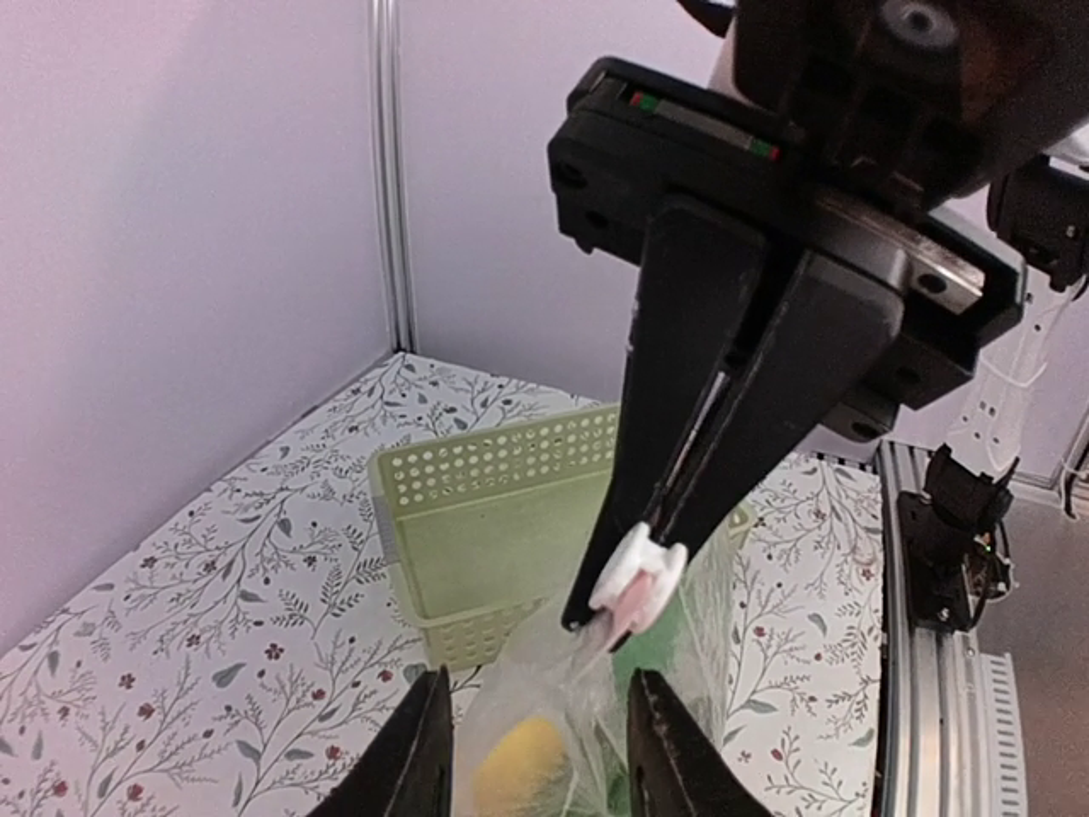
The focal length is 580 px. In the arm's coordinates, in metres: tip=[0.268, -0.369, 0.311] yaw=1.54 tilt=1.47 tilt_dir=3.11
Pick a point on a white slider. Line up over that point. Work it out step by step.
White slider: at (637, 586)
Where the gripper would land: below the image
Offset right in the image ≈ 0.015 m
Offset up in the image ≈ 0.008 m
Image right, in the arm's axes = (cos(yaw), sin(yaw)) = (cos(1.54), sin(1.54)) = (0.031, 1.000)
Image up, in the arm's axes = (-sin(yaw), cos(yaw)) = (-1.000, 0.031)
Move = offset right × image right + offset up × image up = 0.015 × (0.031, 1.000) + 0.008 × (-1.000, 0.031) = (-0.008, 0.015) m
Goal = tip + move = (0.268, -0.369) + (-0.008, 0.015) = (0.260, -0.354) m
Length of the move = √((-0.008)² + 0.015²) = 0.017 m
Already lined up (within 0.02 m)? 0.017 < 0.02, so yes
